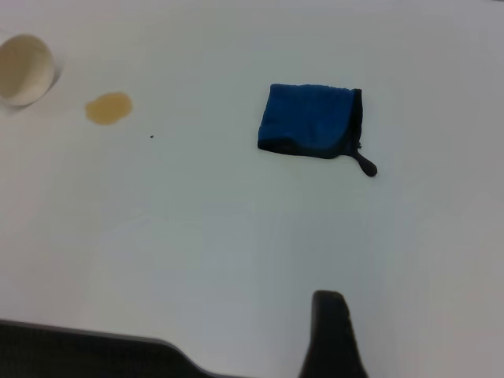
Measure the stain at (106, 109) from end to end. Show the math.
True size ≈ 5.7 cm
Opposite edges: (89, 118), (129, 98)
Size in pixels = √((129 - 89)² + (118 - 98)²) = 45 px
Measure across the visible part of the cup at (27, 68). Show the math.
True size ≈ 8.9 cm
Opposite edges: (27, 34), (27, 104)
Size in pixels = 104 - 34 = 70 px
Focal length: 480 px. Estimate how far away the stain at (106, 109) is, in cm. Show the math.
Distance from the camera = focal length × true size / size in pixels = 480 × 5.7 / 45 = 60.8 cm
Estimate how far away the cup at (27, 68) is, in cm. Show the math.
Distance from the camera = focal length × true size / size in pixels = 480 × 8.9 / 70 = 61.0 cm
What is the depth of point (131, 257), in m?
0.513
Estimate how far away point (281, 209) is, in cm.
54.2
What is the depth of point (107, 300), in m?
0.488
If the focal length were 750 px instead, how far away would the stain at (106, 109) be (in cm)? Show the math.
Distance from the camera = focal length × true size / size in pixels = 750 × 5.7 / 45 = 95.0 cm
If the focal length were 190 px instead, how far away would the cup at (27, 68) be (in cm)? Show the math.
Distance from the camera = focal length × true size / size in pixels = 190 × 8.9 / 70 = 24.2 cm
